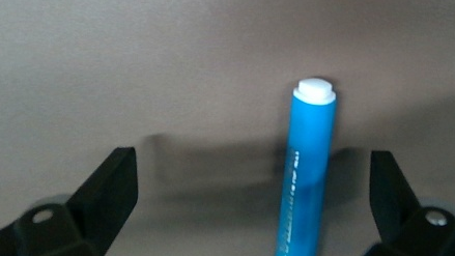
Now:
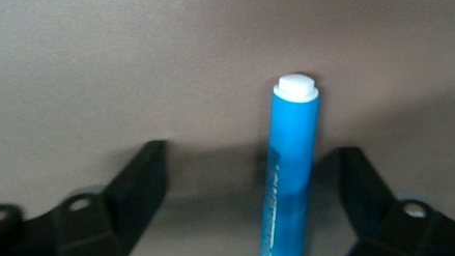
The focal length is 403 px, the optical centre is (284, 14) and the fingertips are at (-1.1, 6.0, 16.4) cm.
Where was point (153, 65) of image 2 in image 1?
[180, 67]
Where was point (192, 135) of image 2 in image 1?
[215, 132]
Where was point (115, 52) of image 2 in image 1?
[144, 54]
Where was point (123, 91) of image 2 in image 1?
[151, 91]
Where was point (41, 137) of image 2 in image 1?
[73, 133]
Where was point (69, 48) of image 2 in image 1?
[102, 50]
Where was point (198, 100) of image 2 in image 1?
[221, 100]
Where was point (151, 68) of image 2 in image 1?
[178, 70]
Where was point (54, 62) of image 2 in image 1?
[87, 63]
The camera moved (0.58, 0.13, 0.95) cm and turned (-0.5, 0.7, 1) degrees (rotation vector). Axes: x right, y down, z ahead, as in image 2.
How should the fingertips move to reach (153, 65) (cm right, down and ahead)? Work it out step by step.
Match in image 1: (180, 67)
Lens distortion: small
Without the rotation = (180, 67) rotated by (0.5, -0.7, -1) degrees = (176, 65)
Shift in x = 176 - 153 = 23 px
Pixels from centre = 176 - 284 = -108 px
Depth = (focal length * move right - pixels from centre * move ahead) / shift = (403 * 0.58 - (-108) * 0.95) / 23 = (233.74 - (-102.6)) / 23 = 336.34 / 23 = 14.6 cm
Right of the camera = (x - centre x) * depth / focal length = (153 - 284) * 14.6 / 403 = -4.7 cm
Down from the camera = (y - centre y) * depth / focal length = (65 - 14) * 14.6 / 403 = 1.8 cm
Offset = (right, down, depth) - fingertips = (-4.7, 1.8, 14.6) - (-1.1, 6.0, 16.4) = (-3.6, -4.2, -1.8) cm
Between the fingers? no
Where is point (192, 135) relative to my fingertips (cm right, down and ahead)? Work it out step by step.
Match in image 1: (215, 132)
Lens distortion: small
Without the rotation = (215, 132) rotated by (0.5, -0.7, -1) degrees = (212, 130)
Shift in x = 212 - 192 = 20 px
Pixels from centre = 212 - 284 = -72 px
Depth = (focal length * move right - pixels from centre * move ahead) / shift = (403 * 0.58 - (-72) * 0.95) / 20 = (233.74 - (-68.4)) / 20 = 302.14 / 20 = 15.1 cm
Right of the camera = (x - centre x) * depth / focal length = (192 - 284) * 15.1 / 403 = -3.4 cm
Down from the camera = (y - centre y) * depth / focal length = (135 - 14) * 15.1 / 403 = 4.5 cm
Offset = (right, down, depth) - fingertips = (-3.4, 4.5, 15.1) - (-1.1, 6.0, 16.4) = (-2.3, -1.5, -1.3) cm
Between the fingers? maybe
